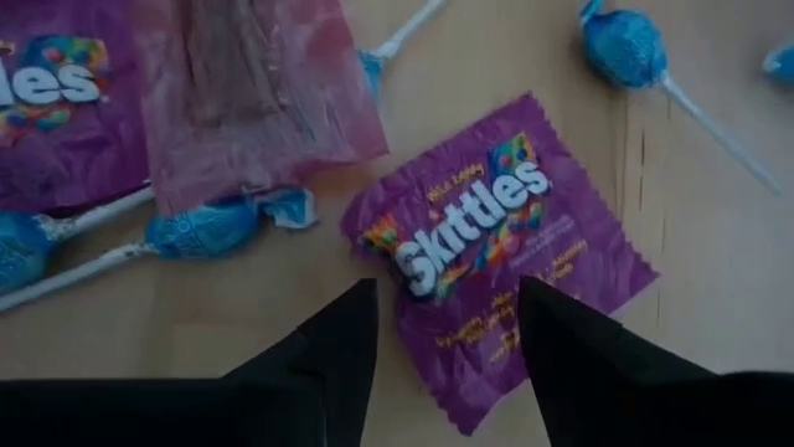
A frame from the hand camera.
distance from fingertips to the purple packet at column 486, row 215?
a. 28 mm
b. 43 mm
a.
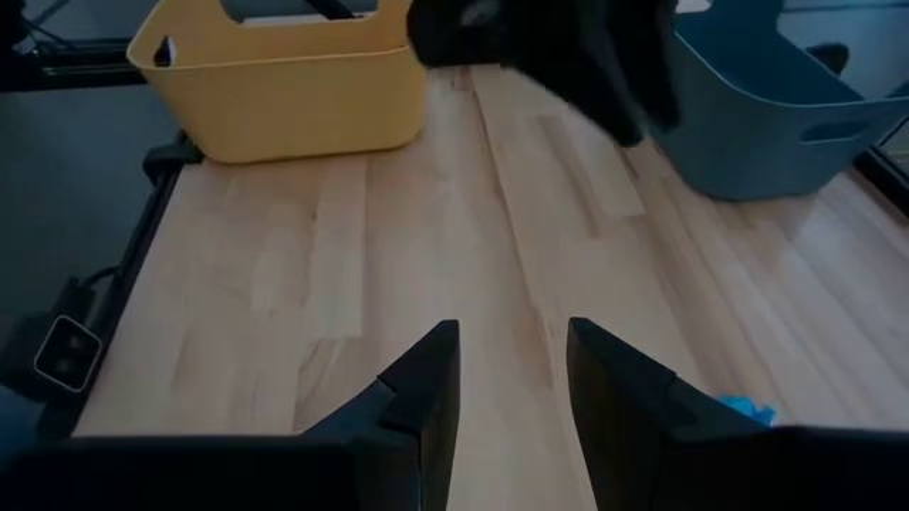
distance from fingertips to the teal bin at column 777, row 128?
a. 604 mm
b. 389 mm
b.
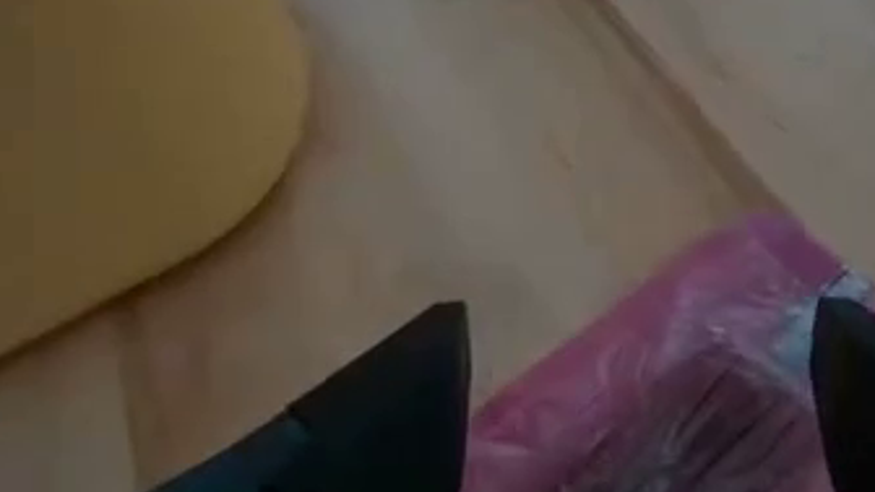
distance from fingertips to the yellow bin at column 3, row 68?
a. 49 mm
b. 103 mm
b.
